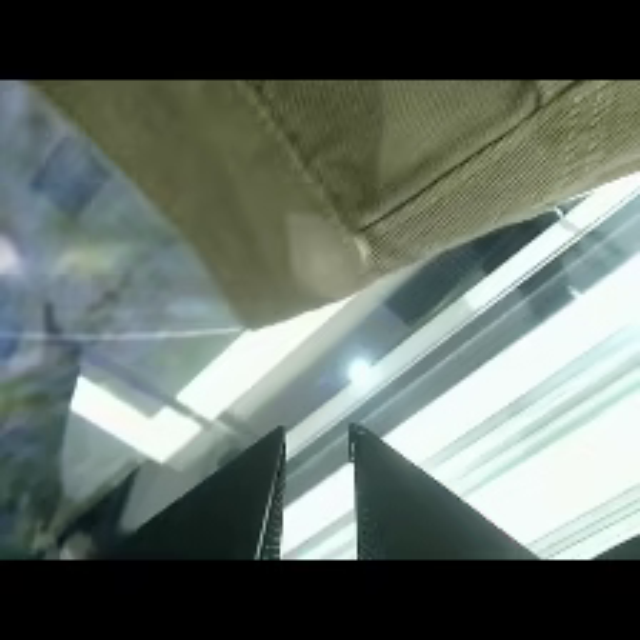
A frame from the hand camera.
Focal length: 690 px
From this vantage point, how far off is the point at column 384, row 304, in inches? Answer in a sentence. The camera is 11.1 in from the point at column 384, row 304.
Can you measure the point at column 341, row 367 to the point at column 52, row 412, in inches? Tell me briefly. Approximately 5.8 in.
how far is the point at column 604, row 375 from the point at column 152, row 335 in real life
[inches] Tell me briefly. roughly 7.7 in
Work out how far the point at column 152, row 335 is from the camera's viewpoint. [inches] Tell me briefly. Approximately 12.0 in.
